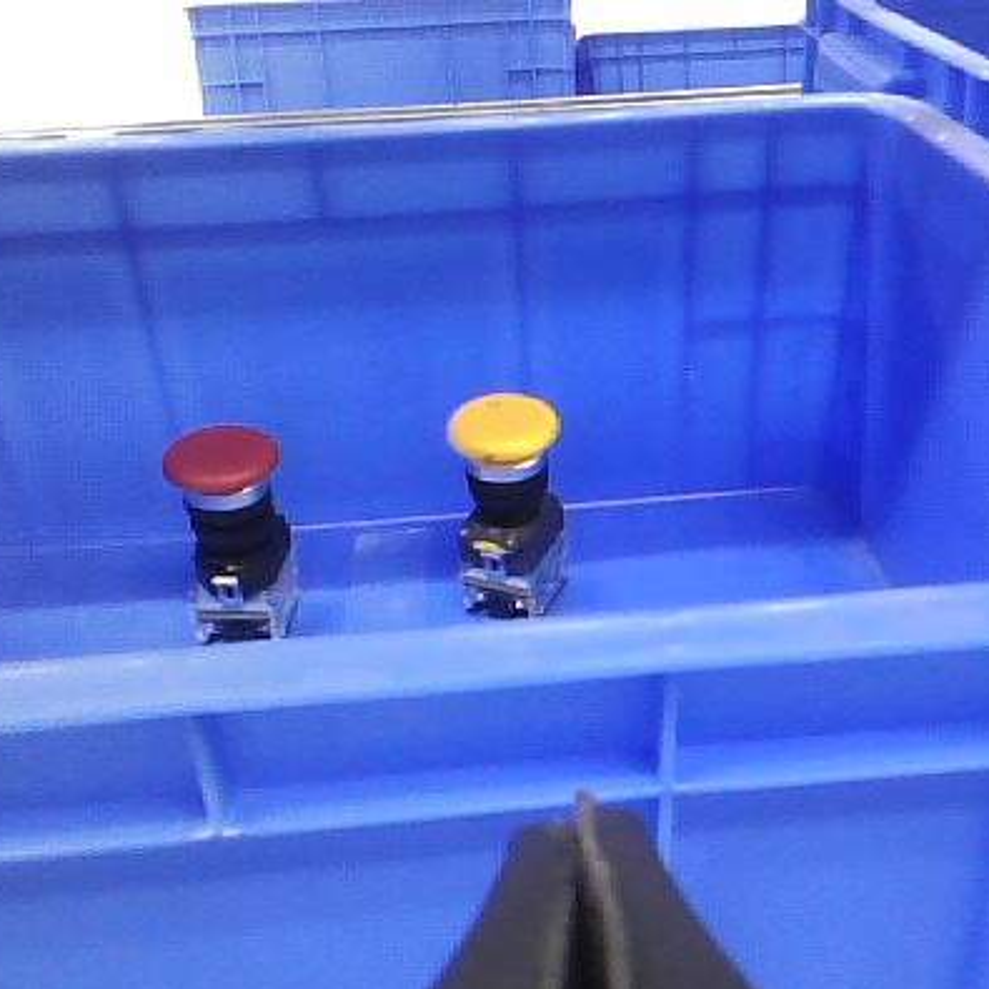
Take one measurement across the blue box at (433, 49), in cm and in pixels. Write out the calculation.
Actual size ~ 38.8 cm
Endpoints: (198, 61), (571, 43)
Size in pixels = sqrt((571 - 198)**2 + (61 - 43)**2) = 373 px
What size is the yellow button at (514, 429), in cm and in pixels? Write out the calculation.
Actual size ~ 3.8 cm
Endpoints: (449, 429), (559, 429)
Size in pixels = 559 - 449 = 110 px
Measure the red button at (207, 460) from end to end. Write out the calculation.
Actual size ~ 3.7 cm
Endpoints: (163, 460), (276, 460)
Size in pixels = 276 - 163 = 113 px
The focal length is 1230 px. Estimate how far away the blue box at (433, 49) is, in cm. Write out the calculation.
Distance from the camera = focal length * actual size / size in pixels = 1230 * 38.8 / 373 = 127.9 cm
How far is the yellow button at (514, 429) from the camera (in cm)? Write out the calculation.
Distance from the camera = focal length * actual size / size in pixels = 1230 * 3.8 / 110 = 42.5 cm
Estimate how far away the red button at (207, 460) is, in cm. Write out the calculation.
Distance from the camera = focal length * actual size / size in pixels = 1230 * 3.7 / 113 = 40.3 cm
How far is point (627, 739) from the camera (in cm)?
18.8
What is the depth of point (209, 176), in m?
0.43
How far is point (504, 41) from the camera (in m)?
1.31
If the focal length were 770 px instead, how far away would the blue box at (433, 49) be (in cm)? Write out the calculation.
Distance from the camera = focal length * actual size / size in pixels = 770 * 38.8 / 373 = 80.1 cm
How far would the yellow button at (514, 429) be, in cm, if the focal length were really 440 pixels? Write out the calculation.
Distance from the camera = focal length * actual size / size in pixels = 440 * 3.8 / 110 = 15.2 cm
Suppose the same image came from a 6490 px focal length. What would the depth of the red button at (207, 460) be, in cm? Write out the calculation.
Distance from the camera = focal length * actual size / size in pixels = 6490 * 3.7 / 113 = 212.5 cm
